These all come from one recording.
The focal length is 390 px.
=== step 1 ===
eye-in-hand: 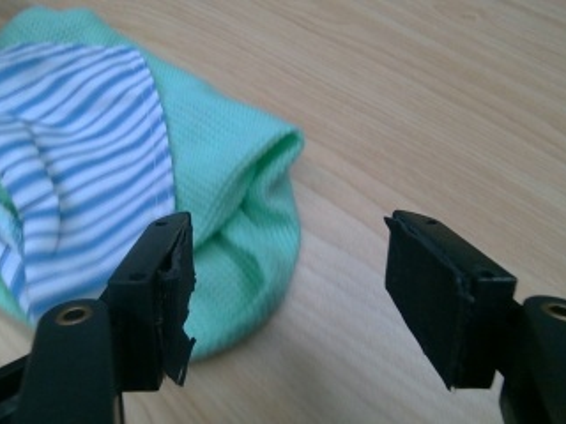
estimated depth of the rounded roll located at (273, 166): 16 centimetres.
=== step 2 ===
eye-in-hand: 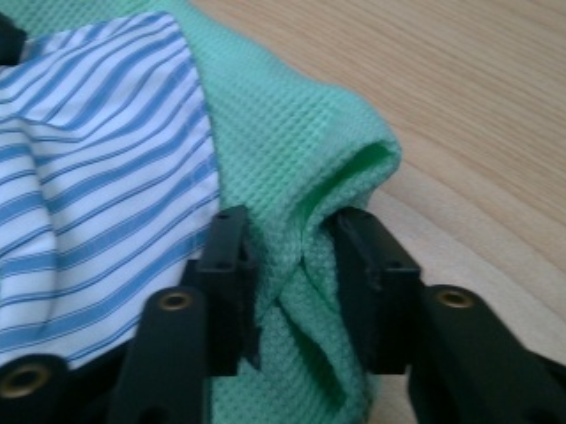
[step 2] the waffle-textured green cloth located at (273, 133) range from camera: 9 centimetres.
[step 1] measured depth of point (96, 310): 6 centimetres.
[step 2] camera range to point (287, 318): 9 centimetres.
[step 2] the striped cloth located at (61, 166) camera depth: 9 centimetres.
